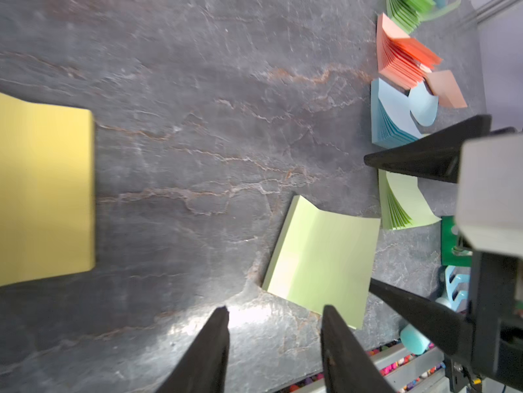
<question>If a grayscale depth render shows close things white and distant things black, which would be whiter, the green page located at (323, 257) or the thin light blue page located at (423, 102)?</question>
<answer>The green page</answer>
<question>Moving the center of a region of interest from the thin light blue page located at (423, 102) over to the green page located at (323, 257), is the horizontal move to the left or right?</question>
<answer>Left</answer>
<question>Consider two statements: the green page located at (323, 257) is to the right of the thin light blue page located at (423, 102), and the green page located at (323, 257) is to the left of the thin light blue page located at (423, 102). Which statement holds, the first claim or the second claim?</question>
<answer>The second claim</answer>
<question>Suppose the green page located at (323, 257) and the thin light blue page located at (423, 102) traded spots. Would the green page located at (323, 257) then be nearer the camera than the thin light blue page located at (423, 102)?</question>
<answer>No</answer>
